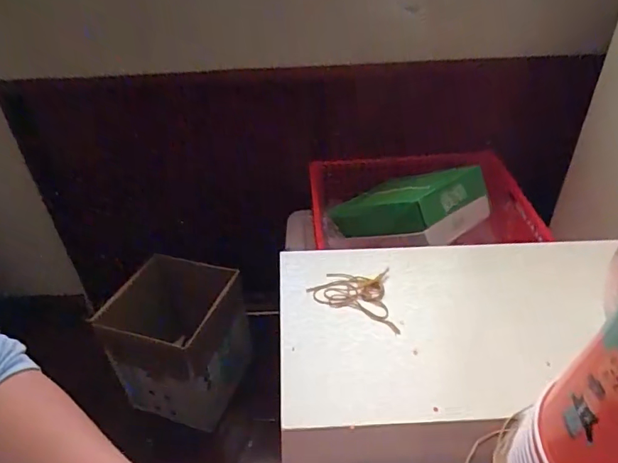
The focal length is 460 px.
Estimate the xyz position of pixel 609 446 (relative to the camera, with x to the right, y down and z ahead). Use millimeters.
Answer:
(196, 140, 303)

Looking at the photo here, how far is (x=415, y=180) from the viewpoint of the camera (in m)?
0.984

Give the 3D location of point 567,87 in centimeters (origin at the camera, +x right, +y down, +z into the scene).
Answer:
(59.7, -33.2, 107.4)

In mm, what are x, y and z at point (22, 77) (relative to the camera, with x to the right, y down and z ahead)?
(-580, -311, 941)

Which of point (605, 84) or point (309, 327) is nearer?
point (309, 327)

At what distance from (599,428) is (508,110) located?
0.961 meters

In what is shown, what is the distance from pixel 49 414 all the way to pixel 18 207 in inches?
40.01

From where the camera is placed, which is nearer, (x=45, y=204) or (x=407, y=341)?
(x=407, y=341)

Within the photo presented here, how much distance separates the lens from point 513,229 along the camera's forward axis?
1009 millimetres

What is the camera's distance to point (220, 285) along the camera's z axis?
111.2 centimetres

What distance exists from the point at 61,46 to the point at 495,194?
89.4cm

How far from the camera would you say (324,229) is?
0.966m

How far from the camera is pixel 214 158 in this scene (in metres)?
1.086

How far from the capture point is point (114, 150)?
1.062 metres

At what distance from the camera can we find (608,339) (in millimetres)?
314

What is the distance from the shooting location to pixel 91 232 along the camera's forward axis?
1.224 m

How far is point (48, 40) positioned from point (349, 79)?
58.3cm

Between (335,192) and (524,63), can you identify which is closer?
(524,63)

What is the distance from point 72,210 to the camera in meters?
1.189

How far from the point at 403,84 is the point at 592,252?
54.8cm

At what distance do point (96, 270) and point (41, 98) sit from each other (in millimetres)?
495

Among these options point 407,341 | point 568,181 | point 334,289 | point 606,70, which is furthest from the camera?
point 568,181

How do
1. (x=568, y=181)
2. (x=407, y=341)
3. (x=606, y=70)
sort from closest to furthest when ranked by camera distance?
(x=407, y=341)
(x=606, y=70)
(x=568, y=181)
